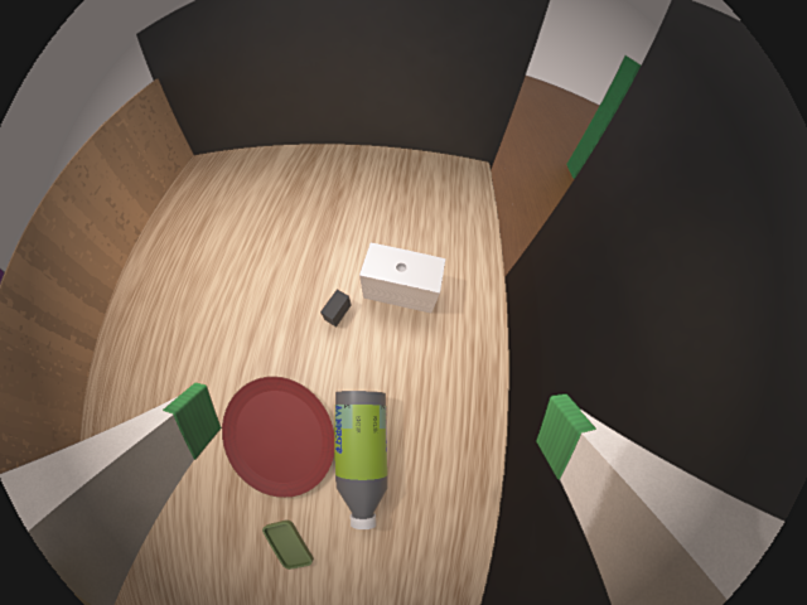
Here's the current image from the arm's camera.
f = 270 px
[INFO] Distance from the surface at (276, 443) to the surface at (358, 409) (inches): 5.4
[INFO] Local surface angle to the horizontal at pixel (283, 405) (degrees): 0
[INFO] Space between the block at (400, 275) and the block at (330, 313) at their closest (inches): 0.8
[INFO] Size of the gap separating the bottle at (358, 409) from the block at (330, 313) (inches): 3.6
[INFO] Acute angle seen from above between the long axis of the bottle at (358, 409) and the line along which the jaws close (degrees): 88
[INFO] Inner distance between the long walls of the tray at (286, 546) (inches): 1.6
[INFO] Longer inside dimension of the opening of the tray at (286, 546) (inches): 2.6
